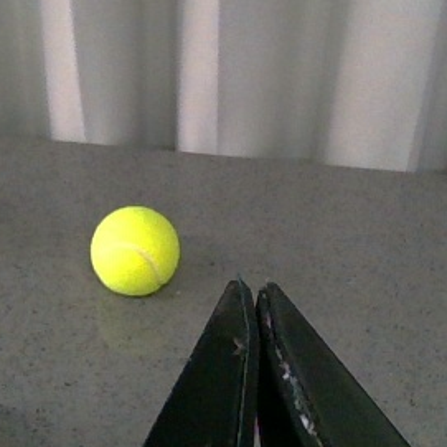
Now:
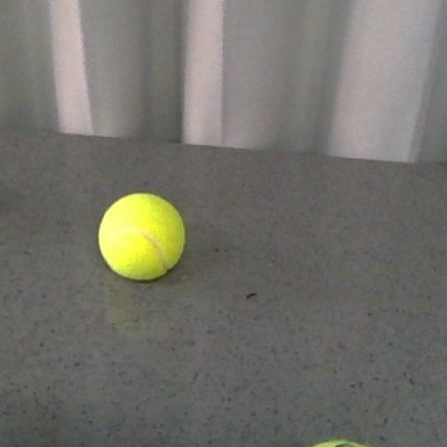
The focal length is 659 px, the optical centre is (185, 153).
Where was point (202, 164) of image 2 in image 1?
[196, 173]
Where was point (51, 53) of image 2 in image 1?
[43, 59]
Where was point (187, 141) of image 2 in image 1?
[181, 148]
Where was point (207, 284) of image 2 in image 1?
[201, 299]
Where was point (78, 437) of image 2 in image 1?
out of view
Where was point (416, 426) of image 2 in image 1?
out of view
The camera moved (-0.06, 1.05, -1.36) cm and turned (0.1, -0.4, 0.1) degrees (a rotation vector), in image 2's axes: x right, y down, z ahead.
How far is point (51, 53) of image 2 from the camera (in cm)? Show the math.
Match in image 1: (43, 59)
Lens distortion: small
Without the rotation = (43, 59) rotated by (-0.1, 0.4, -0.1) degrees = (48, 61)
Shift in y = 61 - 53 = 8 px, too small to triangulate
Estimated depth ≈ 71.5 cm
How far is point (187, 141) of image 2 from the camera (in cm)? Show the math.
Match in image 1: (181, 148)
Lens distortion: small
Without the rotation = (181, 148) rotated by (-0.1, 0.4, -0.1) degrees = (186, 149)
Shift in y = 149 - 141 = 8 px, too small to triangulate
Estimated depth ≈ 74.3 cm
